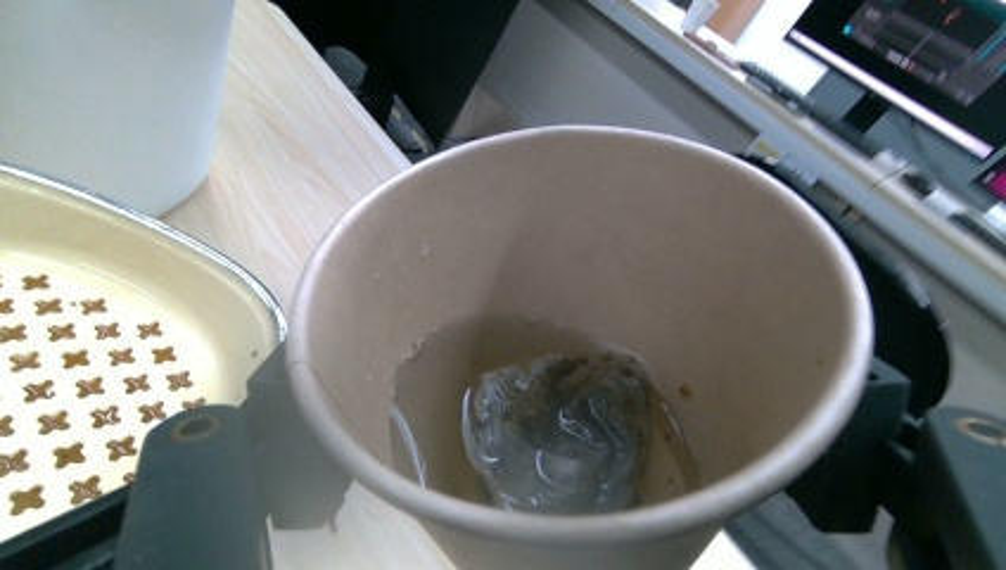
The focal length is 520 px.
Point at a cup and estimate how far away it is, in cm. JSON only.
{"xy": [601, 231], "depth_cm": 10.7}
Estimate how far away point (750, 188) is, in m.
0.08
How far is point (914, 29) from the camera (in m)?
1.14
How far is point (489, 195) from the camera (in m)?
0.10
